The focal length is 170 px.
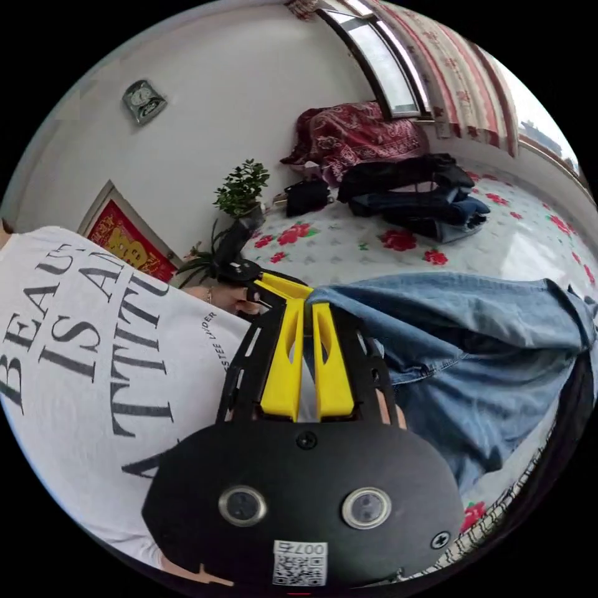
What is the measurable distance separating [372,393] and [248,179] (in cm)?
112.6

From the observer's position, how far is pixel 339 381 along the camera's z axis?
0.220 ft

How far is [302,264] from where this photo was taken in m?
0.654

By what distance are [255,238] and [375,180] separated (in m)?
0.731

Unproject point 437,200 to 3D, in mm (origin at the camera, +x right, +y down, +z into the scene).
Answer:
(383, -296, 349)

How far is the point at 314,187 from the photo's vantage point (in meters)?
0.903

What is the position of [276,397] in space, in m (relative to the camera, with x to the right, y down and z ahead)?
(-0.010, 0.036, 0.063)

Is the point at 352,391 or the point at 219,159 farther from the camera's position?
the point at 219,159

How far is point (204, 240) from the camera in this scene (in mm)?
1196

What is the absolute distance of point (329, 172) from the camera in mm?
935

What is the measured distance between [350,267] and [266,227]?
71.5 centimetres

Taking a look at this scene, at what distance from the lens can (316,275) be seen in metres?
0.587

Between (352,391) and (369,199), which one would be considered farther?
(369,199)

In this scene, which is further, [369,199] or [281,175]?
[281,175]

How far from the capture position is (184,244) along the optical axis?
1.132 m

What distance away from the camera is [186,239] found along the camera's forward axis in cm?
112.1

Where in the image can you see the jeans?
(473, 336)

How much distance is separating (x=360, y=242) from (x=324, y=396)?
629 mm
